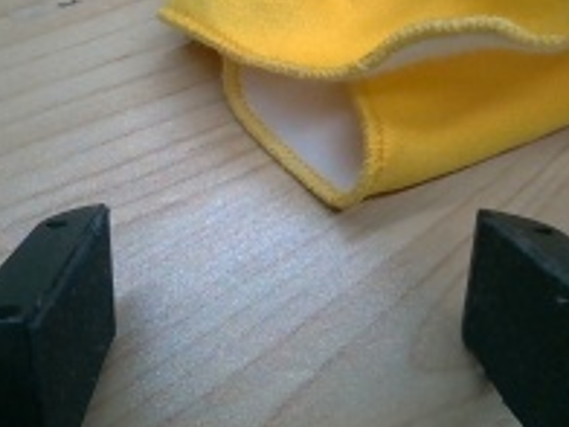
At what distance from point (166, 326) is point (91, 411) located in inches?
0.72

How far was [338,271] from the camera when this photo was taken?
4.50 inches

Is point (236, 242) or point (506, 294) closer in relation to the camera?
point (506, 294)

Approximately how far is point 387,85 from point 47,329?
7.3 cm

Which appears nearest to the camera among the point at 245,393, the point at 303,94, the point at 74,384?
the point at 74,384

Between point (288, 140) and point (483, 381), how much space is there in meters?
0.056

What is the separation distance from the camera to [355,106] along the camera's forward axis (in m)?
0.120

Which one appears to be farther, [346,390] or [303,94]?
[303,94]

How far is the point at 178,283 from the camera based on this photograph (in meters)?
0.110

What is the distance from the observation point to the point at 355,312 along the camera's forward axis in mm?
111

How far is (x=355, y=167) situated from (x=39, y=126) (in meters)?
0.064

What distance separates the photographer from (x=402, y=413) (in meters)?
0.103

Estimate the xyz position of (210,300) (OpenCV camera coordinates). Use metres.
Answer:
(-0.013, 0.015, 0.109)

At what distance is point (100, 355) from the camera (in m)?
0.088

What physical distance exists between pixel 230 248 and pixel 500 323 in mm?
48

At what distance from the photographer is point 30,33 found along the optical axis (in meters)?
0.138

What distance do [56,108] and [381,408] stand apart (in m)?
0.086

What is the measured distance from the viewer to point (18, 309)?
64 mm

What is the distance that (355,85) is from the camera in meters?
0.115

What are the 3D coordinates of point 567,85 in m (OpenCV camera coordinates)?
(0.054, -0.024, 0.125)

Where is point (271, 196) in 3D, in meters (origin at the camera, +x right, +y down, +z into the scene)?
(-0.003, -0.003, 0.121)

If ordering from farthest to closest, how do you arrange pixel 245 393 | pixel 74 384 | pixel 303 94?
pixel 303 94 → pixel 245 393 → pixel 74 384

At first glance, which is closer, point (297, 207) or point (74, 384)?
point (74, 384)
